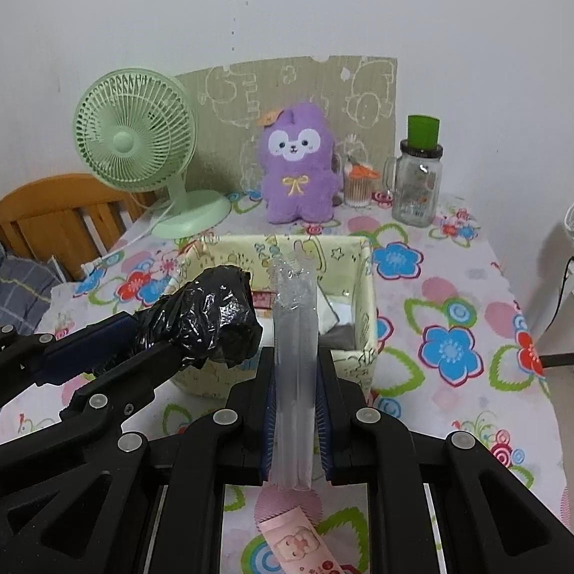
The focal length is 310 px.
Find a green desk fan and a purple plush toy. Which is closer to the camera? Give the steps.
Green desk fan: at (136, 142), depth ≈ 37.7 cm
Purple plush toy: at (296, 167), depth ≈ 49.0 cm
Compare the depths: 37.7 < 49.0
Answer: green desk fan
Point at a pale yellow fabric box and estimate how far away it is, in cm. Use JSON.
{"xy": [366, 287], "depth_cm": 26.5}
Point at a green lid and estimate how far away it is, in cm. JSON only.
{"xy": [423, 132], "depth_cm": 40.2}
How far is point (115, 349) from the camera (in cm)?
12.3
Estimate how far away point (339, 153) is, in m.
0.574
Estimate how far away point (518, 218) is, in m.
0.577
